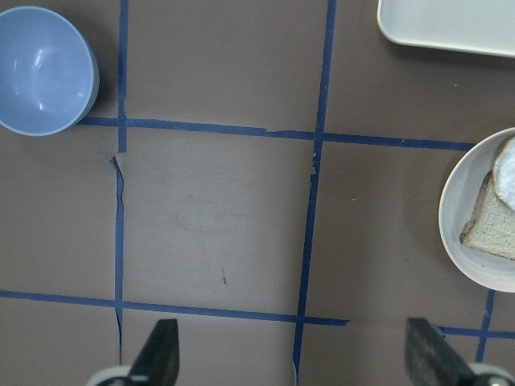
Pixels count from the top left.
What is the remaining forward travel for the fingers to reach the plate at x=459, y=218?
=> 0.298 meters
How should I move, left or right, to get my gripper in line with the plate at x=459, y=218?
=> Right
